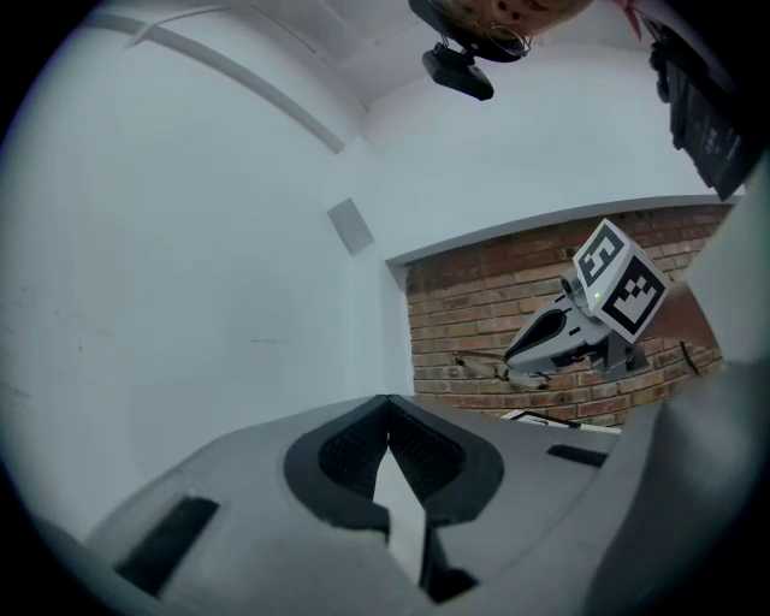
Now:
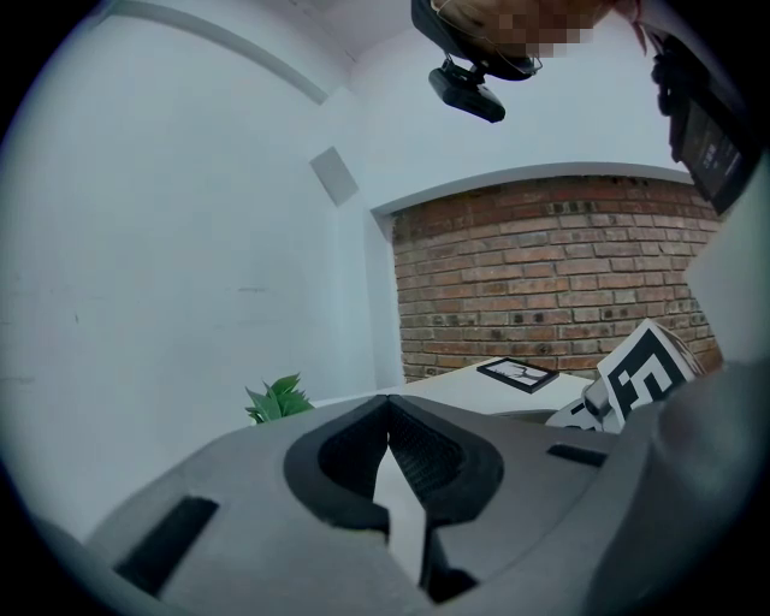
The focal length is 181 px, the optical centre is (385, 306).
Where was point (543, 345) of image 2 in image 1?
[562, 395]
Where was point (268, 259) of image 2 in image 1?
[283, 309]
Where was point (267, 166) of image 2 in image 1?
[286, 214]
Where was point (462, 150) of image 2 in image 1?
[475, 202]
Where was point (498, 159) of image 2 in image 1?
[511, 209]
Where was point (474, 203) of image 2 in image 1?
[487, 253]
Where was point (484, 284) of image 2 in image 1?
[500, 335]
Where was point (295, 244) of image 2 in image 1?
[310, 295]
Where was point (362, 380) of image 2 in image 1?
hidden
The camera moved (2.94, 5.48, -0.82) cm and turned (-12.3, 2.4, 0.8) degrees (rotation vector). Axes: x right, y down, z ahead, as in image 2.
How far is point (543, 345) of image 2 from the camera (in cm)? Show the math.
Match in image 1: (562, 395)
Lens distortion: too large to triangulate
Depth by eye ~ 55.2 cm
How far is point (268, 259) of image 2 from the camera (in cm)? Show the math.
Match in image 1: (283, 309)
Lens distortion: too large to triangulate
Depth by eye ~ 51.8 cm
